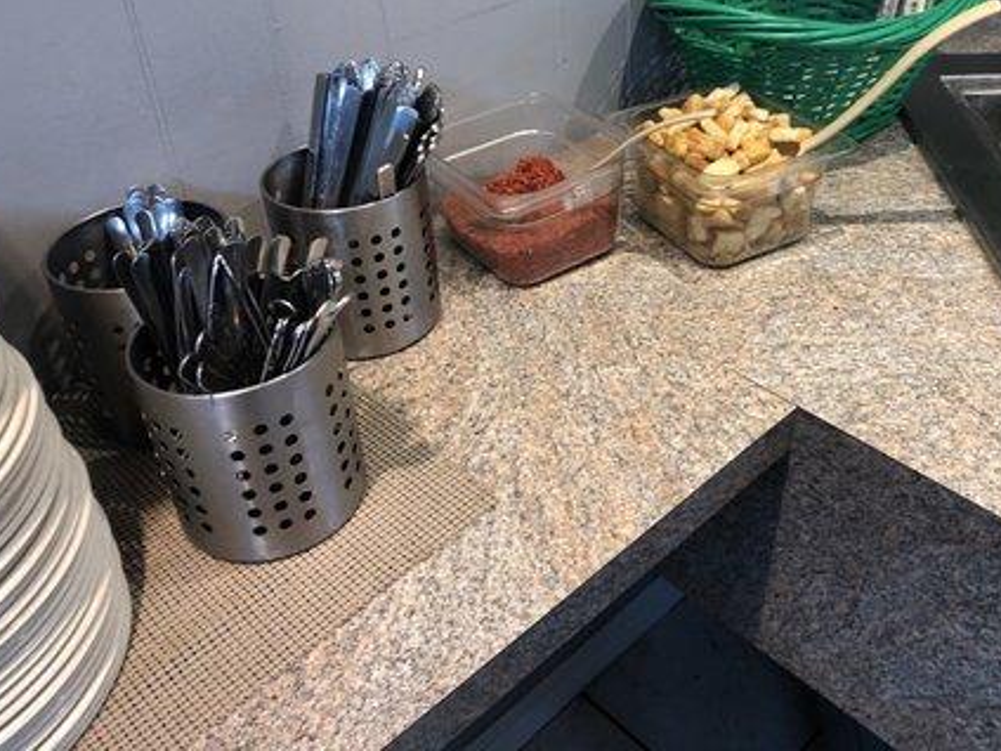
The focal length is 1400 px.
Determine whether the red chili flake container at (527, 187) is positioned at a distance of less than 80 cm from the camera. nope
Determine whether the container of croutons at (725, 173) is positioned at a distance of less than 50 cm from the camera. nope
Determine whether the red pepper flake at (534, 232) is positioned at a distance of less than 200 cm from the camera. yep
Determine whether the perforated metal utensil cup at (100, 315) is positioned at a distance of less than 60 cm from the camera. nope
Determine whether the spot at (421, 473) is positioned at a distance of less than 200 cm from the camera. yep
Determine whether the spot at (388, 440) is positioned at a distance of less than 60 cm from the camera. nope
how far away is the spot at (541, 556) from the camera in this shot 86.6 cm
Estimate the distance from the camera to the spot at (971, 275). 107.2 cm
